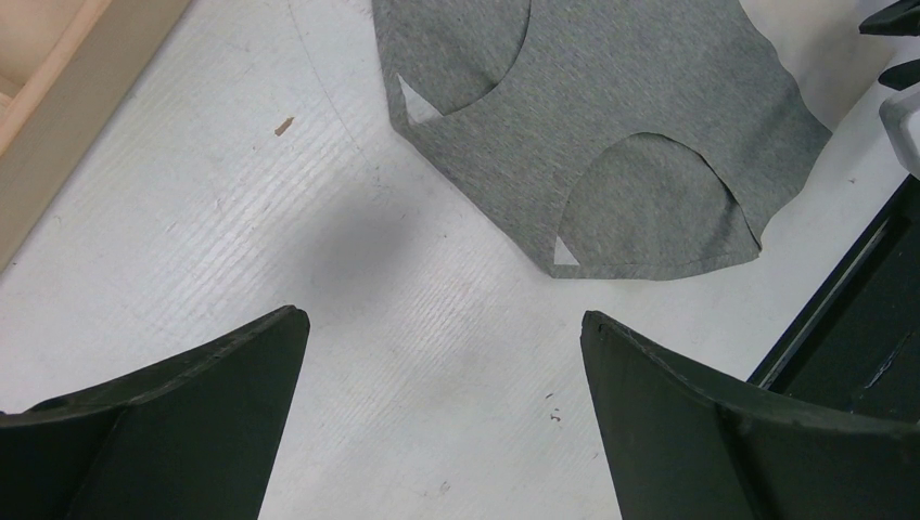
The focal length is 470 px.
The lateral correction needed for the underwear at pixel <620, 119> is to the right.
